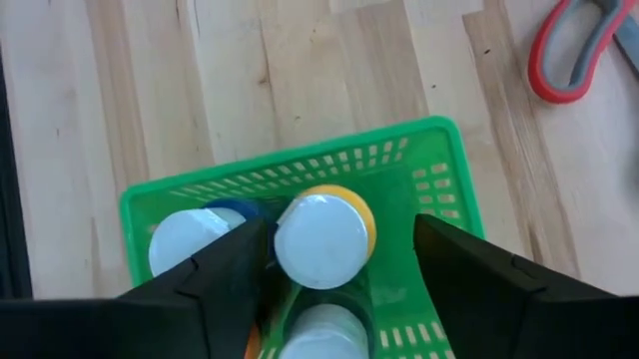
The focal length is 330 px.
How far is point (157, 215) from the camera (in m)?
0.155
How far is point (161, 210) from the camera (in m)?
0.155
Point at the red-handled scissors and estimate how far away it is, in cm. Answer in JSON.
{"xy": [617, 24], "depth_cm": 16.9}
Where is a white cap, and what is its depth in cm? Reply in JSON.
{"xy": [320, 234], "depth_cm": 9.4}
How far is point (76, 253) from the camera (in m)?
0.213
